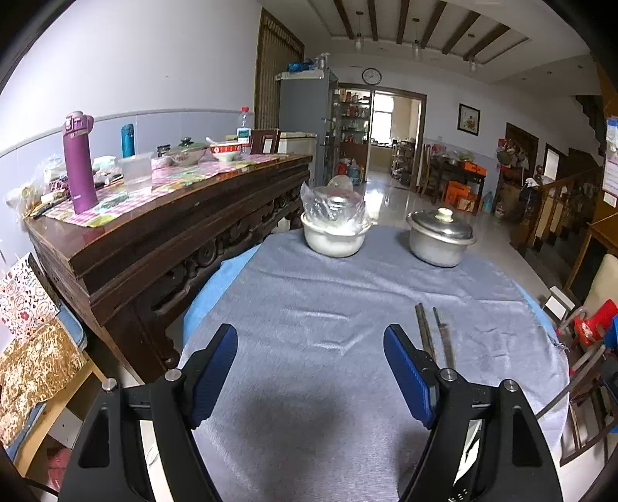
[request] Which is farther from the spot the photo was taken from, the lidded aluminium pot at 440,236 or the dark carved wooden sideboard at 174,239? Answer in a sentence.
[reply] Measured from the camera, the farther of the lidded aluminium pot at 440,236 and the dark carved wooden sideboard at 174,239 is the lidded aluminium pot.
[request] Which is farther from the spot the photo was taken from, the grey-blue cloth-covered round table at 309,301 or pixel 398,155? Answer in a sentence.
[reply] Measured from the camera, the farther of the grey-blue cloth-covered round table at 309,301 and pixel 398,155 is pixel 398,155.
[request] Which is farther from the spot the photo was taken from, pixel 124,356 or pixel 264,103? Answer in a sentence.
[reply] Measured from the camera, the farther of pixel 124,356 and pixel 264,103 is pixel 264,103.
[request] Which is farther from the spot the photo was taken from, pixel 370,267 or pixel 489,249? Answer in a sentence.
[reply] Measured from the camera, the farther of pixel 370,267 and pixel 489,249 is pixel 489,249.
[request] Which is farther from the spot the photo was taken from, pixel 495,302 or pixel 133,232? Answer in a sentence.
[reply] Measured from the camera, the farther of pixel 495,302 and pixel 133,232 is pixel 495,302.
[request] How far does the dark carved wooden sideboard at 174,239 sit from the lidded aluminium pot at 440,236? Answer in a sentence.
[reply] The distance from the lidded aluminium pot at 440,236 to the dark carved wooden sideboard at 174,239 is 59.9 centimeters.
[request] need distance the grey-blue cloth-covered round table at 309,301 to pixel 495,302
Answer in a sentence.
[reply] Pixel 495,302 lies at a distance from the grey-blue cloth-covered round table at 309,301 of about 46.8 centimeters.
